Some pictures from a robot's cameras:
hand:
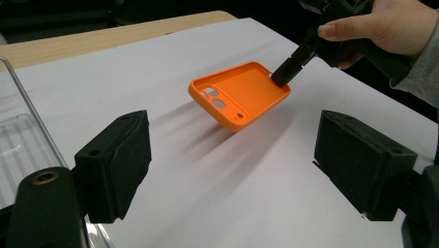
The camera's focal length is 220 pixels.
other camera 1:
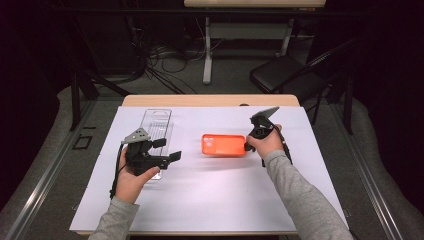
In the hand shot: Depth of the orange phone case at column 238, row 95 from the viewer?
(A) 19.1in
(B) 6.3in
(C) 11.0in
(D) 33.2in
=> C
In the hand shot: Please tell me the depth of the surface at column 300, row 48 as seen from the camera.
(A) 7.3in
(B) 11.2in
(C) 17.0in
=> B
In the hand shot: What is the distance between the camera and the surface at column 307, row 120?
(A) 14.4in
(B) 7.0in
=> A
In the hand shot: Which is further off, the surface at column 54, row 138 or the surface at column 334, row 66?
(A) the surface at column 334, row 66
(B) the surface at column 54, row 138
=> A
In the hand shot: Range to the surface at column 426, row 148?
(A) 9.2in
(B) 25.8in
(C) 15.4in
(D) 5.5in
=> C
